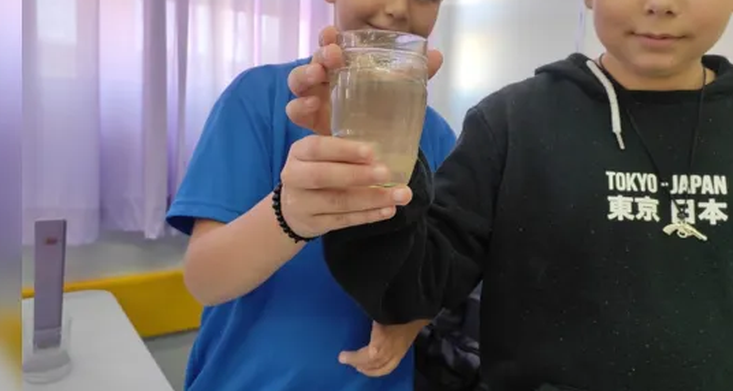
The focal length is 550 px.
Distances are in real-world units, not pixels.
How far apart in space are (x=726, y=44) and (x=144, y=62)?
0.63 metres

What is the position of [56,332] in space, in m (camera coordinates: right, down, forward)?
(-0.35, 0.16, 0.65)

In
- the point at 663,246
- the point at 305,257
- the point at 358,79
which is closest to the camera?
the point at 358,79

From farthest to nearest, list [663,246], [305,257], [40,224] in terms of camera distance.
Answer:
[40,224], [305,257], [663,246]

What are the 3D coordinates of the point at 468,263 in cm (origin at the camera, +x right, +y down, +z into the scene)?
(7, 4, 36)

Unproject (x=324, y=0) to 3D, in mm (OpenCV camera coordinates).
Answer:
(-36, -167, 469)

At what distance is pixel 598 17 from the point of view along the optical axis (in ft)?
1.02

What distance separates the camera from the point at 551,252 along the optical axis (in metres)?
0.35

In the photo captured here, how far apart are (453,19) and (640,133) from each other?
0.17 meters

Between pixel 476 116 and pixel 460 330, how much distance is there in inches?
13.0

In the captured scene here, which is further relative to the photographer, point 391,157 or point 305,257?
point 305,257

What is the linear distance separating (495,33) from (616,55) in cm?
12

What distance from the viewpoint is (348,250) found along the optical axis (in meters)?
0.30

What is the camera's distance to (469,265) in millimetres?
357

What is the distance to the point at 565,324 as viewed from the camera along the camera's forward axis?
35cm

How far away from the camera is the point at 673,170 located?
328 mm

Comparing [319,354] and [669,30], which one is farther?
[319,354]

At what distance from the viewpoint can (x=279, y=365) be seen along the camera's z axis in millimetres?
418

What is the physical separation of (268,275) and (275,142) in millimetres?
104

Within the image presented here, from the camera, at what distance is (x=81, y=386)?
0.61 meters

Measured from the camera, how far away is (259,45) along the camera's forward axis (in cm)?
60

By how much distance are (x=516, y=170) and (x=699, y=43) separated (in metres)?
0.13

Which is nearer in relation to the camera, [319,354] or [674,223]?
[674,223]
